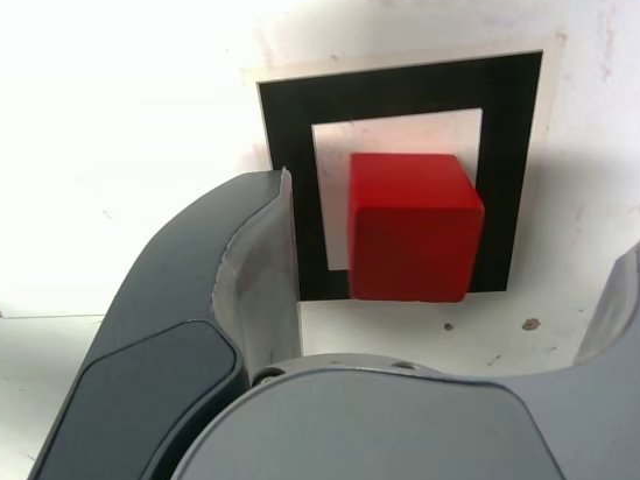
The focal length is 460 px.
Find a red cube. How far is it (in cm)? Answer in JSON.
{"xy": [414, 204], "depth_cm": 14.3}
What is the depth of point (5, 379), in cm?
27.5
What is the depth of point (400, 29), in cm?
15.1
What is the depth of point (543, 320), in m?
0.215
